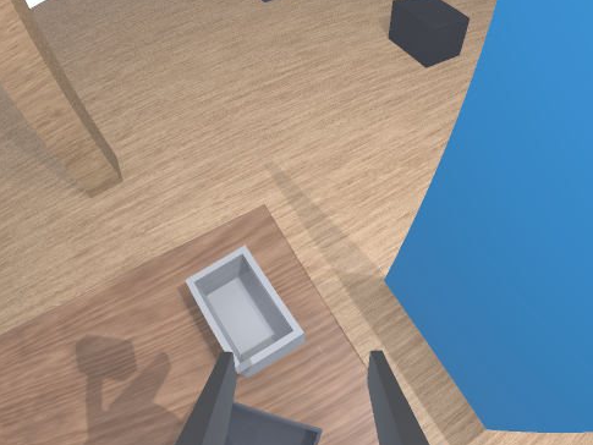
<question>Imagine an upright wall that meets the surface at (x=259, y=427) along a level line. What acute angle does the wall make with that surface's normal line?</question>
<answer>About 0 degrees</answer>
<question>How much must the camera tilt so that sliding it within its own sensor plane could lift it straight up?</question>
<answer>About 62 degrees</answer>
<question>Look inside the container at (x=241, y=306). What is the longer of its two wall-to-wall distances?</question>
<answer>About 8.9 cm</answer>
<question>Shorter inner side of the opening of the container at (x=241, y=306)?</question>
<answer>About 5.4 cm</answer>
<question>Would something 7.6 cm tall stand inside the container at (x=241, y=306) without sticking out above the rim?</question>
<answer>No</answer>
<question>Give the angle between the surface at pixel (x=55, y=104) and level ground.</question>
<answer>About 90 degrees</answer>
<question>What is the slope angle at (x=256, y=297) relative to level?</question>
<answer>About 0 degrees</answer>
